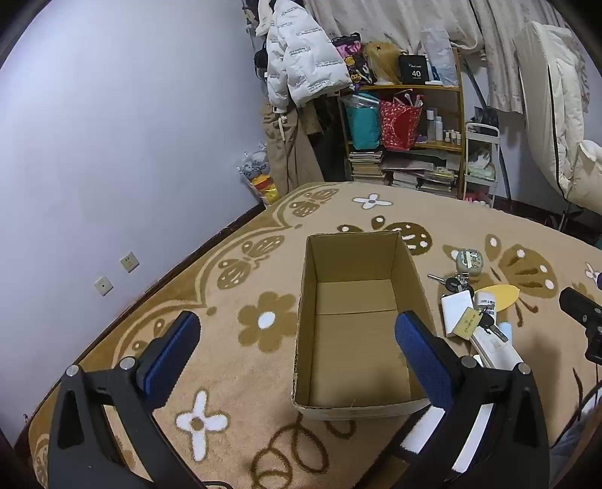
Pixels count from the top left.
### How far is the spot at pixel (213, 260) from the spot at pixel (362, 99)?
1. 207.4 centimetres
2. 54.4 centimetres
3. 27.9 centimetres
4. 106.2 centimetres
4. 106.2 centimetres

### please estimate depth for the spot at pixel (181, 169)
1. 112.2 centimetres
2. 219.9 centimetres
1. 112.2 centimetres

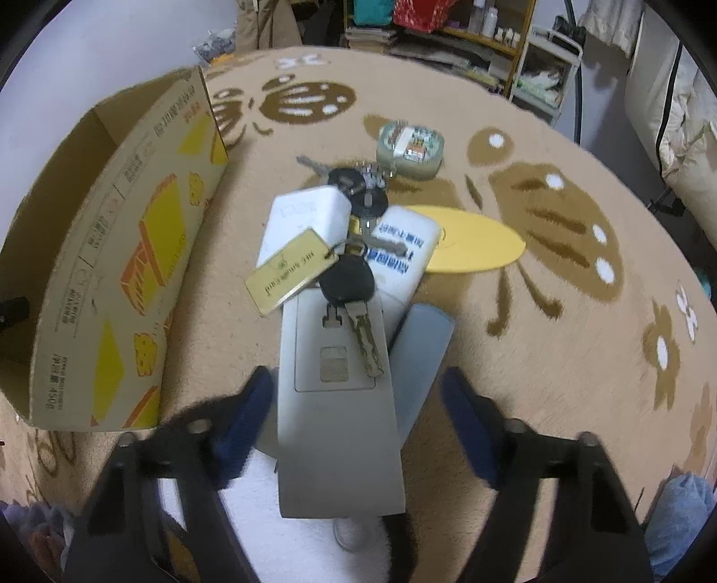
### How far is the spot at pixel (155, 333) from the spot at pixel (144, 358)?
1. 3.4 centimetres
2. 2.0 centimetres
2. 2.0 centimetres

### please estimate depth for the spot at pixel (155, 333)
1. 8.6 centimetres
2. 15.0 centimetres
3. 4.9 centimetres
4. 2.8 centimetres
2. 15.0 centimetres

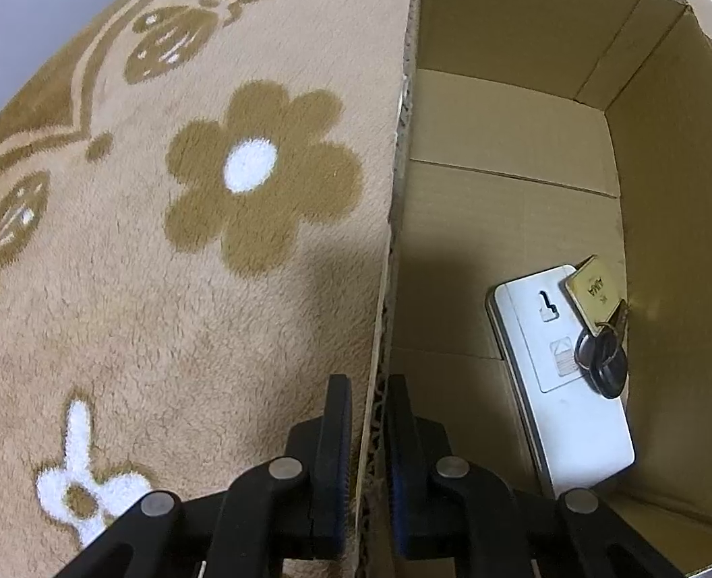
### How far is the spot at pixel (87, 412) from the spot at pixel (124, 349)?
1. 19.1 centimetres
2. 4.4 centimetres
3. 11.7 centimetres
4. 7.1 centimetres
2. 4.4 centimetres

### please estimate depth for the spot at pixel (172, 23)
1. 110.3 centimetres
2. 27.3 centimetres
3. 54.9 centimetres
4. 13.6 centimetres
2. 27.3 centimetres

